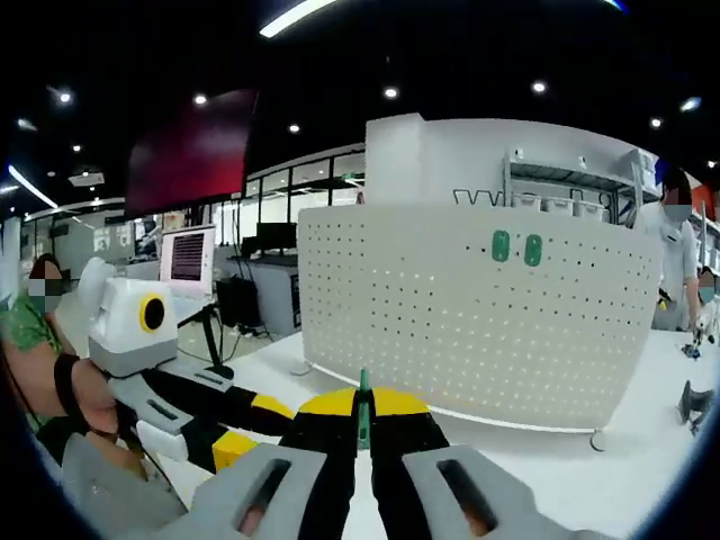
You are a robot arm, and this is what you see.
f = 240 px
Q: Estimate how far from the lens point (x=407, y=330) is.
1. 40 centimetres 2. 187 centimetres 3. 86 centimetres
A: 1
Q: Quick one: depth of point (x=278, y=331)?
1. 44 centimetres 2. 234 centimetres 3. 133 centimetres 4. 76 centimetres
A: 2
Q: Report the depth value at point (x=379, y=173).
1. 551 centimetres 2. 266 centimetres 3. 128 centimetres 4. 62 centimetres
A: 2
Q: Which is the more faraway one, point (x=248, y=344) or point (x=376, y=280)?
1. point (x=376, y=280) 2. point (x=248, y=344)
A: 2
